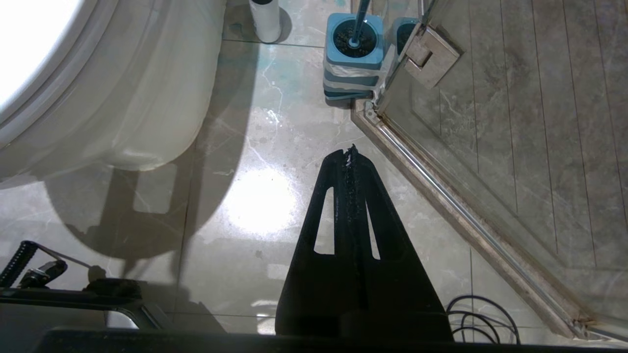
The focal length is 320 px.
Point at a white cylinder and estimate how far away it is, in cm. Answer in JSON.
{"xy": [265, 19], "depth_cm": 66.5}
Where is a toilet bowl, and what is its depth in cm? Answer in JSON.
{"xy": [122, 98], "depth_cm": 37.0}
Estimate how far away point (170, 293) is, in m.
0.607
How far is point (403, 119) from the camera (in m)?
0.601
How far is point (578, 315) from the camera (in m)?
0.571
